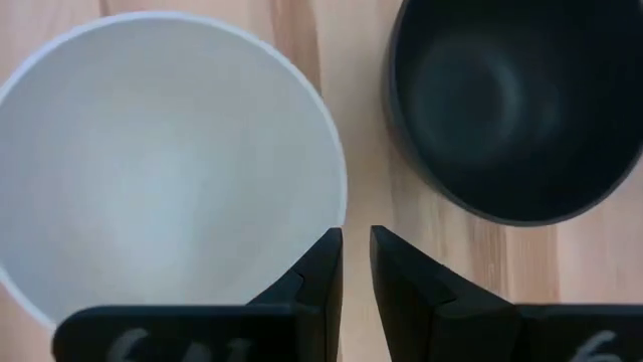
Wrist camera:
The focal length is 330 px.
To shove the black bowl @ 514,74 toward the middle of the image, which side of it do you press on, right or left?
Right
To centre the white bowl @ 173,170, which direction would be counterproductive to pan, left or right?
Right
